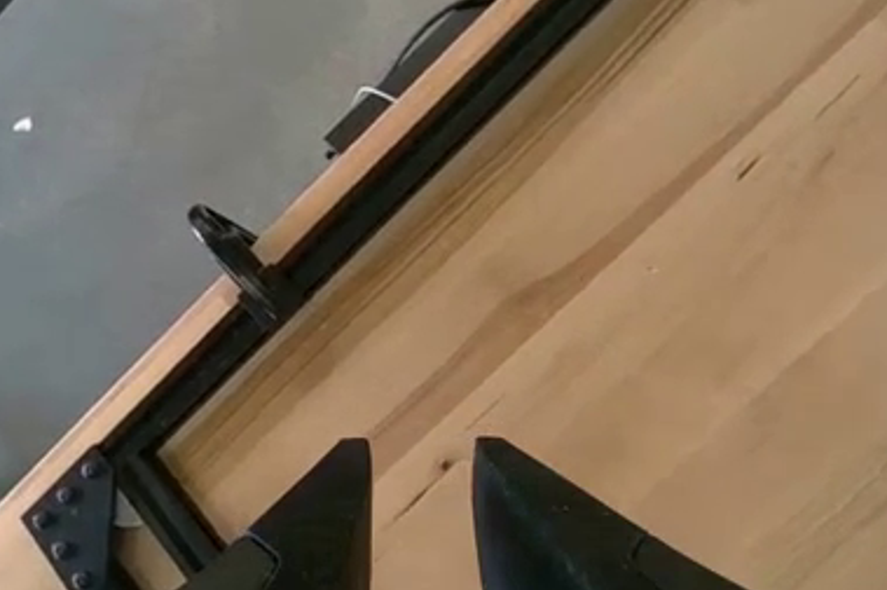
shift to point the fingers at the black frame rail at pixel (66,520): 16.9 cm to the left, then 17.2 cm down
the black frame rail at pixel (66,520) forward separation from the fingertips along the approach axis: 25.2 cm
